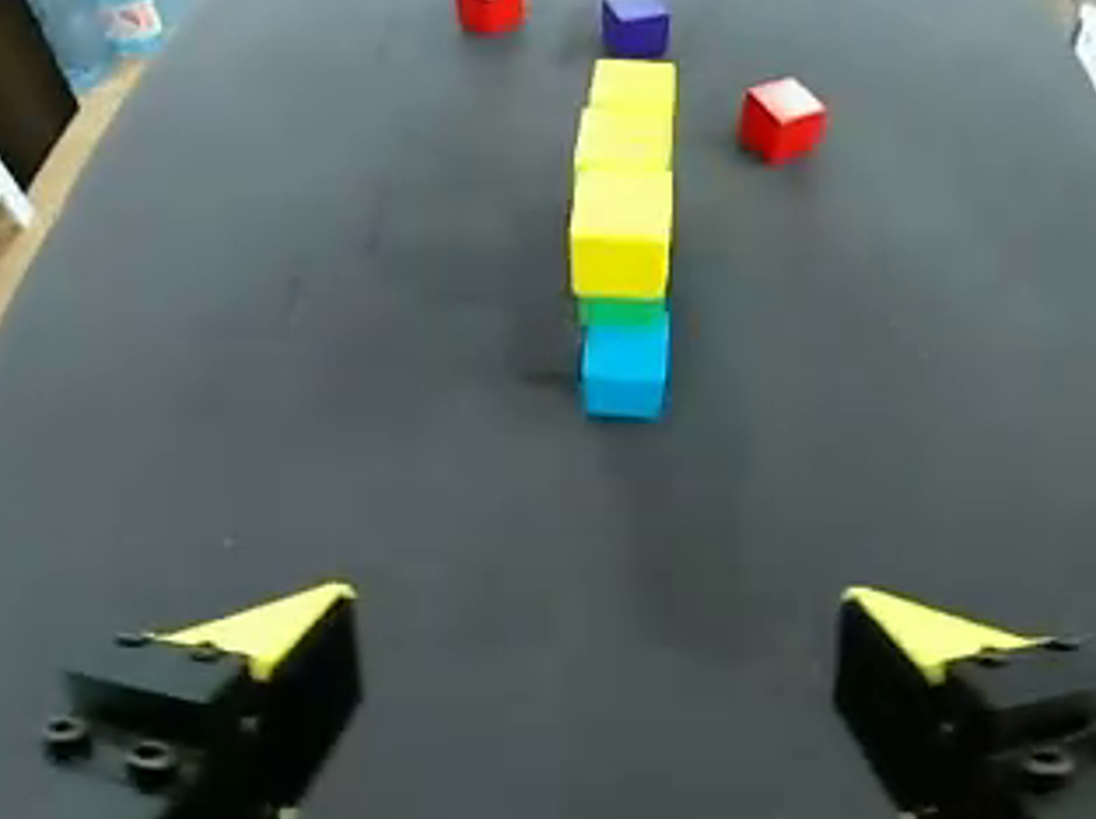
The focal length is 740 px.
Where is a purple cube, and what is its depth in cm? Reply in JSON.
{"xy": [635, 15], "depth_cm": 39.7}
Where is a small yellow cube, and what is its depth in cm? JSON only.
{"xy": [611, 138], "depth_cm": 25.0}
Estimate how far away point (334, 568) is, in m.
0.254
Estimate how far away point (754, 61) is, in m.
0.424
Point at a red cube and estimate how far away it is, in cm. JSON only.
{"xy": [782, 120], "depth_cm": 35.0}
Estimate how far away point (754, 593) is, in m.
0.252
